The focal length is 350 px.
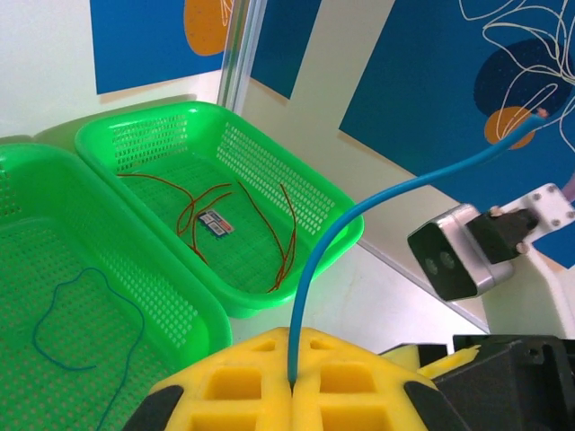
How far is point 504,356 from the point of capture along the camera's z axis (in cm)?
11.9

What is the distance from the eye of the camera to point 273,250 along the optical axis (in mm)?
542

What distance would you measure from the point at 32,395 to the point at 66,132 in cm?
32.8

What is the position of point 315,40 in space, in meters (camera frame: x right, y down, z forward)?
(0.046, -0.289, 0.584)

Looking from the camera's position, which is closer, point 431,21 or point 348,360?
point 348,360

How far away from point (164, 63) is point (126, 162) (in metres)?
0.17

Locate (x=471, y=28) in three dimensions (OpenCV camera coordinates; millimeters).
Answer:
(242, -246, 461)

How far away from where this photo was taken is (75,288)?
40.7 cm

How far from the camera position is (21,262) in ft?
1.35

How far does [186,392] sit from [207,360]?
12 mm

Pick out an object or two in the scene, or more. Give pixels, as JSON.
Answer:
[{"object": "blue cable", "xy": [359, 211]}]

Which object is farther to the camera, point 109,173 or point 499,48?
point 499,48

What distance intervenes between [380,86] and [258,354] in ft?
1.83

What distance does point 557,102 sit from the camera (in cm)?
44.4

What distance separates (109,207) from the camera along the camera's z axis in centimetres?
40.1

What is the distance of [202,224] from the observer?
53.5cm

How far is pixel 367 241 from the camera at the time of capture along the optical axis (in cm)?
69.8

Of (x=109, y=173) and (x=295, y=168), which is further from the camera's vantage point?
(x=295, y=168)
